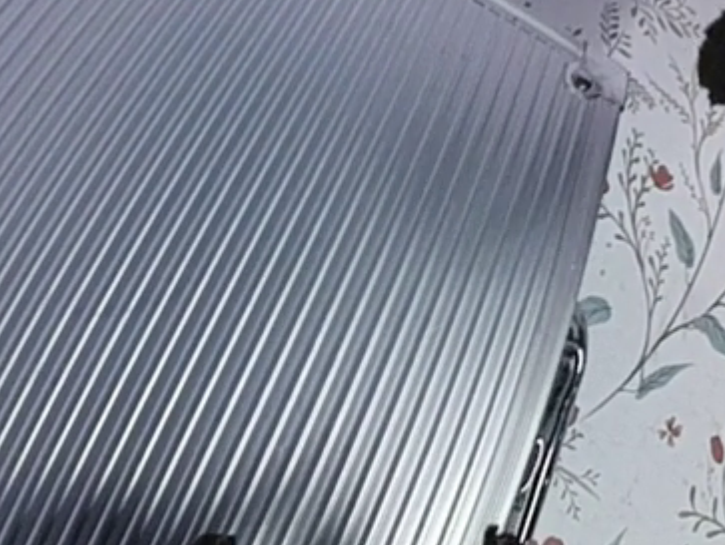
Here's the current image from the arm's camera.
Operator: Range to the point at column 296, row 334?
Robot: That's 128 millimetres.
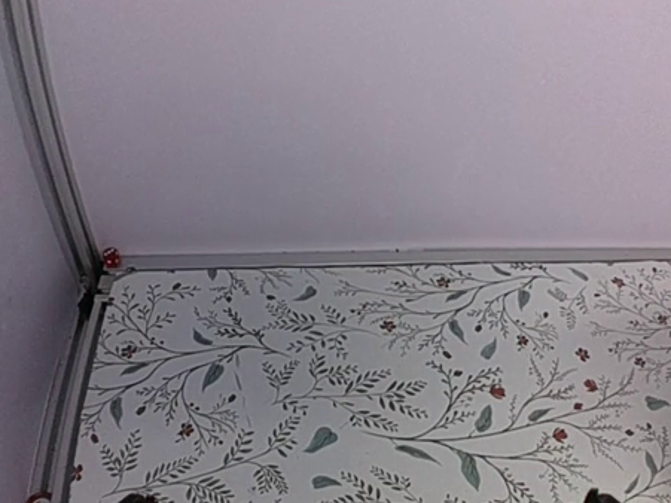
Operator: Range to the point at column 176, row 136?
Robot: That's 478 millimetres.
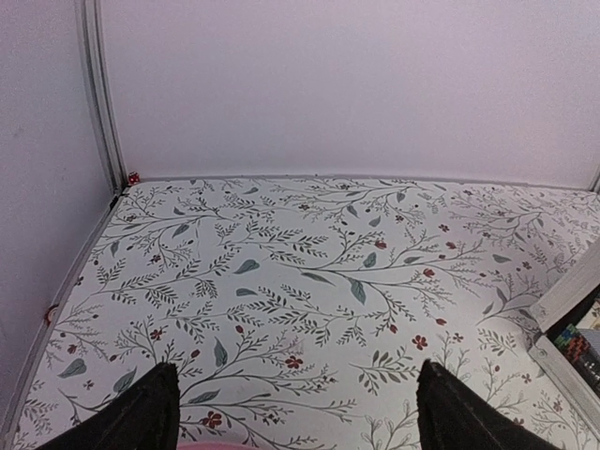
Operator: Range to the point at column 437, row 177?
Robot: That's 602 millimetres.
